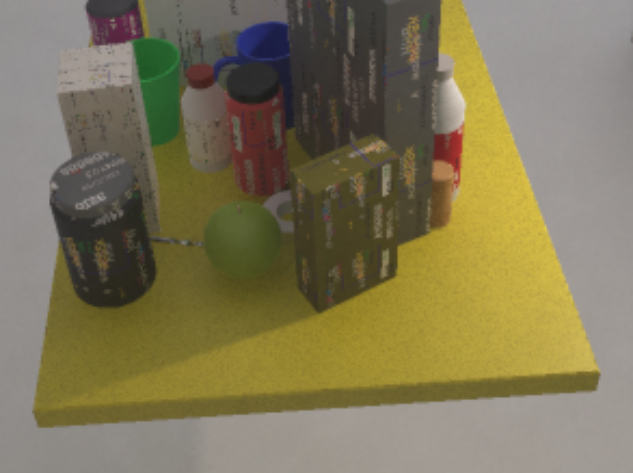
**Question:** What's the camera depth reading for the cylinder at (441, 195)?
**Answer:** 41.0 in.

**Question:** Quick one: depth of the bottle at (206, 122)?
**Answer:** 43.1 in.

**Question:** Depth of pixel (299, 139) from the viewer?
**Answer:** 46.1 in.

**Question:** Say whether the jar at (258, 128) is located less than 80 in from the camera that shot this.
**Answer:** Yes.

